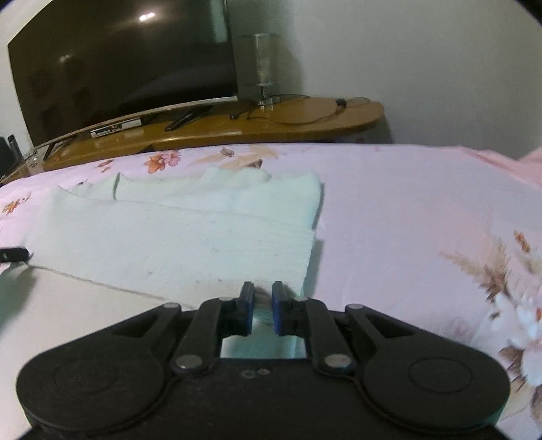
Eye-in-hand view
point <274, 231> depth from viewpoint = 8.3 inches
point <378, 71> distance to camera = 30.6 inches
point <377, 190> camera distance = 10.3 inches
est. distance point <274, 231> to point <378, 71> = 37.0 inches
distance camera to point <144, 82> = 27.1 inches
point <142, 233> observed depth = 9.1 inches
